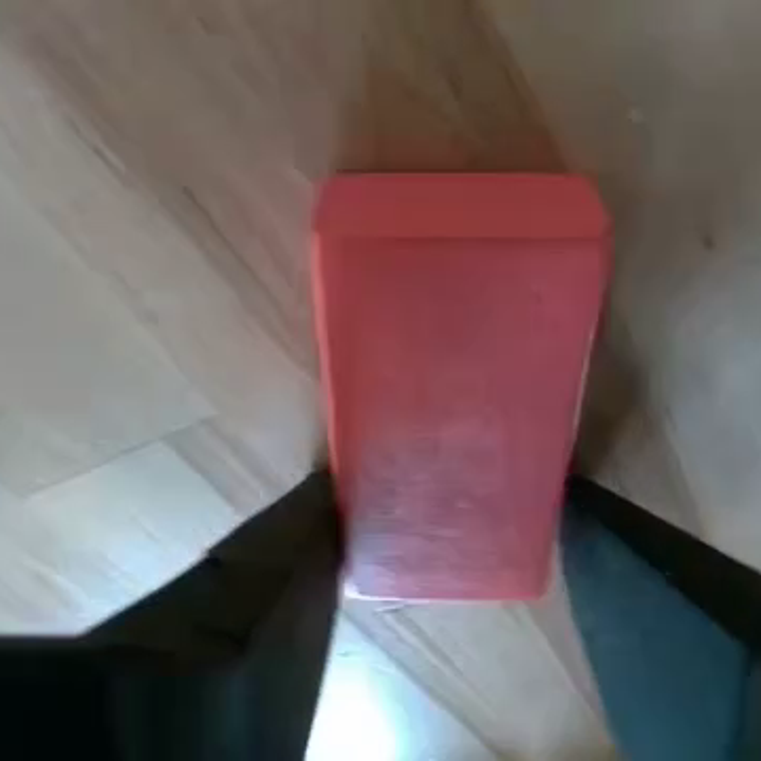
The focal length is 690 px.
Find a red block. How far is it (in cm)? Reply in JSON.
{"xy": [459, 267], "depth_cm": 6.7}
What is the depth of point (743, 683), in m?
0.06
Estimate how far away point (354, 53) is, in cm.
6.9
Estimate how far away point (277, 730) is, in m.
0.07
